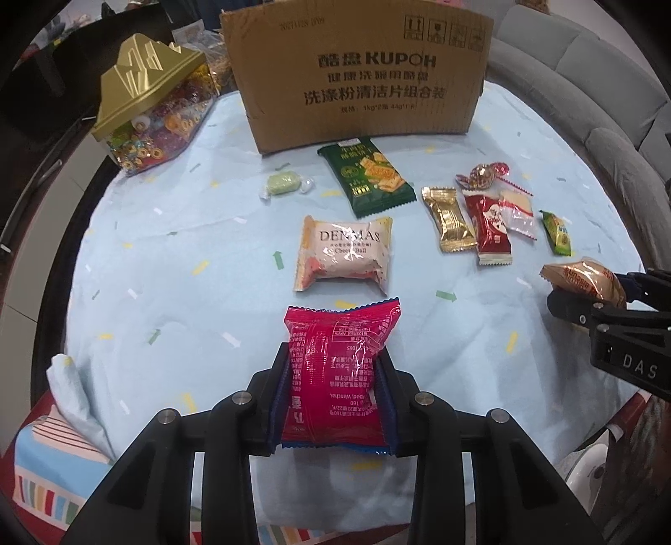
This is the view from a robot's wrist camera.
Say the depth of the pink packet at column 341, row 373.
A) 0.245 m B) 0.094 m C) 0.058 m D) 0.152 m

B

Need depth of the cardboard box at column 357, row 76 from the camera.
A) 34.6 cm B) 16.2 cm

B

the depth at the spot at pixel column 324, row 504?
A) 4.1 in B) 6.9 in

A

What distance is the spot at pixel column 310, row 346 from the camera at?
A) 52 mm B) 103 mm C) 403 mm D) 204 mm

B

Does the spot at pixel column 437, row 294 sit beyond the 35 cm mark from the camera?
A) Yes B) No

B

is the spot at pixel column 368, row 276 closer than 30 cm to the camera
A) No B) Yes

B

